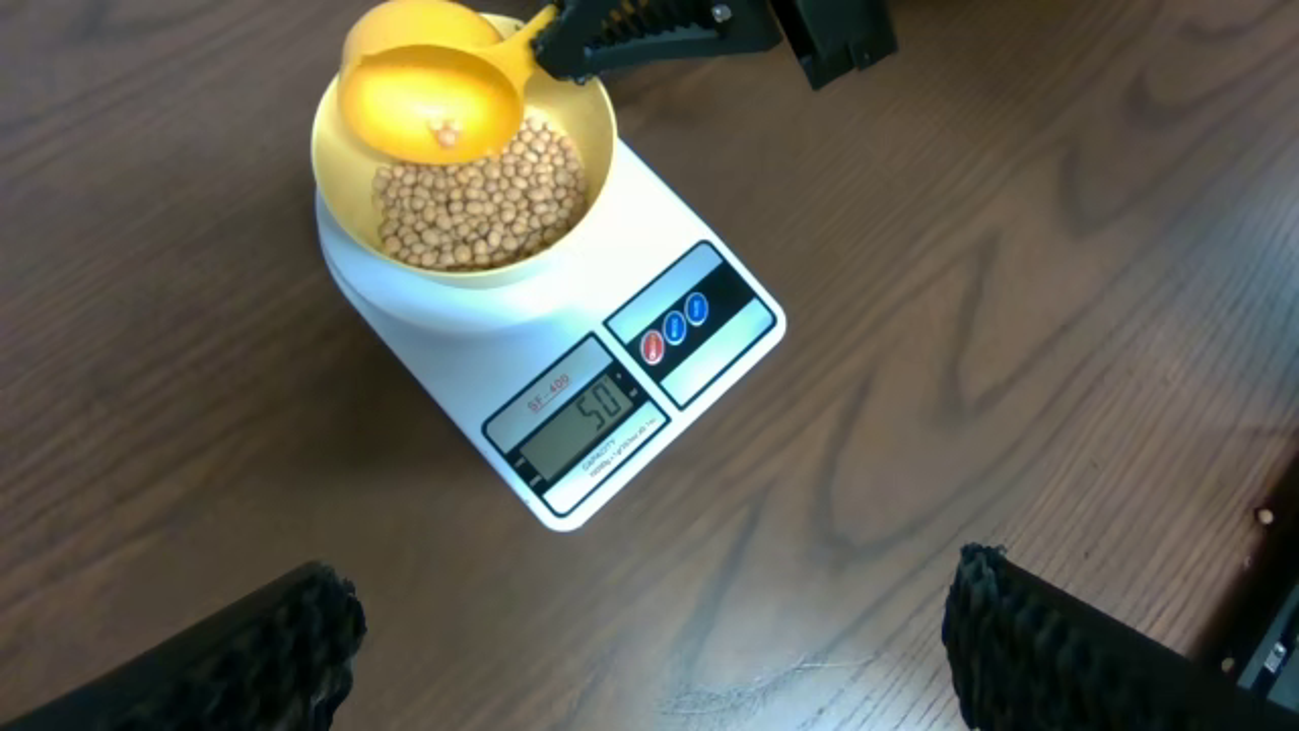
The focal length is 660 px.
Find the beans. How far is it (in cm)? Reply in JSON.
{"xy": [484, 204], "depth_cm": 28.4}
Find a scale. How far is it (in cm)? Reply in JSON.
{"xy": [670, 214], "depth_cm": 32.7}
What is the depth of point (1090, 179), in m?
0.382
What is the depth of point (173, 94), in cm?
34.7
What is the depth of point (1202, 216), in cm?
38.1
